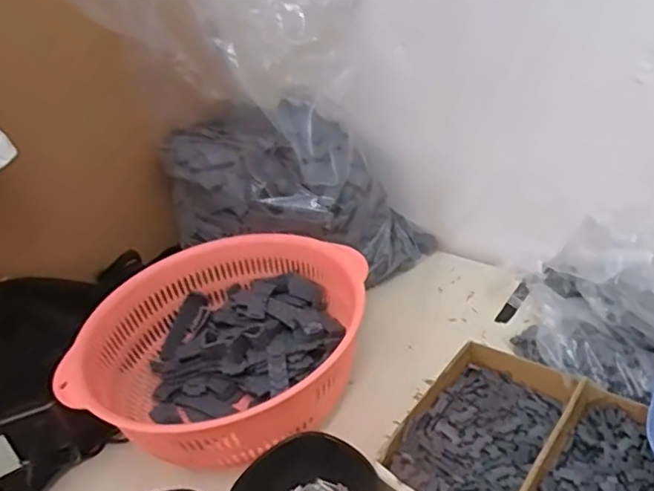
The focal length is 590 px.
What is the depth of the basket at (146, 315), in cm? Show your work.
Edges: (56, 369), (352, 367)
Actual size ≈ 29.2 cm
Size in pixels = √((352 − 56)² + (369 − 367)²) = 296 px
Distance from the camera = focal length × actual size ÷ size in pixels = 590 × 29.2 ÷ 296 = 58.2 cm
